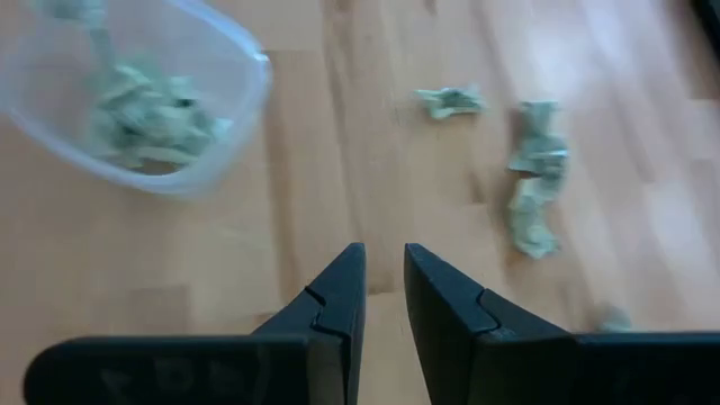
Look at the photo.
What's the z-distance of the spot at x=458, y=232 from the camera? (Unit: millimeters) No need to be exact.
around 222 mm
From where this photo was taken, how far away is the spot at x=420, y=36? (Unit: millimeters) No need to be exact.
around 259 mm
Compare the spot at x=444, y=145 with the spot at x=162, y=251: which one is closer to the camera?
the spot at x=162, y=251
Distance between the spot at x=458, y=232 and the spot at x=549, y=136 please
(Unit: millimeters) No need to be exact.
around 90 mm
